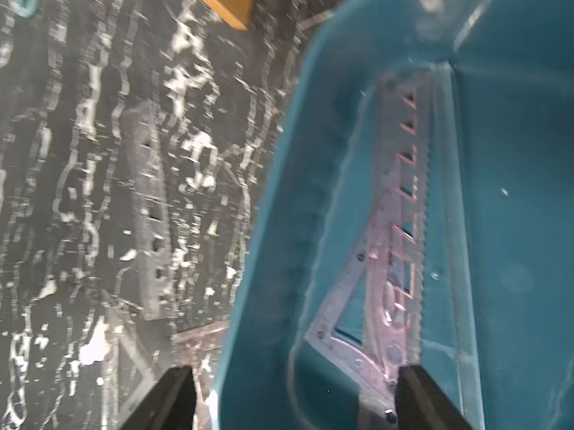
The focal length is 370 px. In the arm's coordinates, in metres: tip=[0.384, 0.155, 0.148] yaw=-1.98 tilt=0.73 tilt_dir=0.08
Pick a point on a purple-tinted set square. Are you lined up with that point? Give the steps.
Purple-tinted set square: at (336, 331)
Where the gripper would land, going straight down: (385, 306)
Error right in the picture ≈ -0.029 m
Error up in the picture ≈ -0.016 m
Picture right, in the arm's axes = (cos(yaw), sin(yaw)) = (cos(-1.98), sin(-1.98)) = (-0.398, -0.917)
Picture up, in the arm's axes = (-sin(yaw), cos(yaw)) = (0.917, -0.398)
Move = error right × picture right + error up × picture up = -0.029 × (-0.398, -0.917) + (-0.016) × (0.917, -0.398) = (-0.003, 0.033) m
Goal = tip + move = (0.384, 0.155) + (-0.003, 0.033) = (0.381, 0.188) m
Length of the move = √((-0.003)² + 0.033²) = 0.033 m
Lined up (within 0.02 m)? 0.033 ≥ 0.02, so no
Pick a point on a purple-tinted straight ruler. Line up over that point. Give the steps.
Purple-tinted straight ruler: at (404, 206)
Where the gripper would land, going straight down: (385, 306)
Error right in the picture ≈ 0.013 m
Error up in the picture ≈ 0.053 m
Picture right, in the arm's axes = (cos(yaw), sin(yaw)) = (cos(-1.98), sin(-1.98)) = (-0.398, -0.917)
Picture up, in the arm's axes = (-sin(yaw), cos(yaw)) = (0.917, -0.398)
Move = error right × picture right + error up × picture up = 0.013 × (-0.398, -0.917) + 0.053 × (0.917, -0.398) = (0.043, -0.033) m
Goal = tip + move = (0.384, 0.155) + (0.043, -0.033) = (0.427, 0.122) m
Length of the move = √(0.043² + (-0.033)²) = 0.054 m
Already lined up (within 0.02 m)? 0.054 ≥ 0.02, so no
